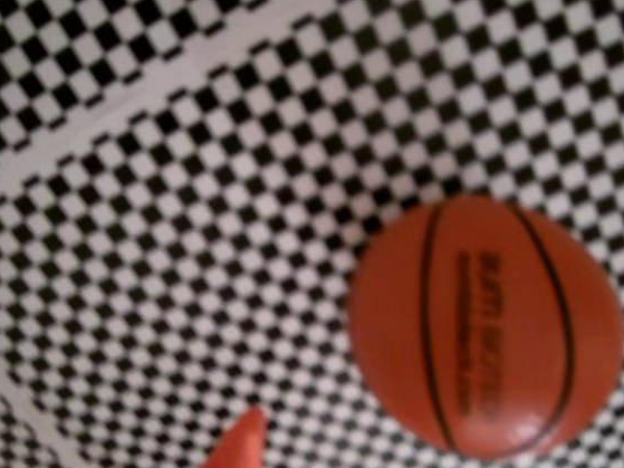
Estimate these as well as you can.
Q1. Point [534, 226] further away than point [441, 194]?
A1. nope

Q2. Guess how far point [98, 234] is from the lens. Report lengths in millimeters.
A2. 127 mm

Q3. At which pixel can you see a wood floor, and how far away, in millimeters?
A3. I can't tell, because I don't see any wood floor.

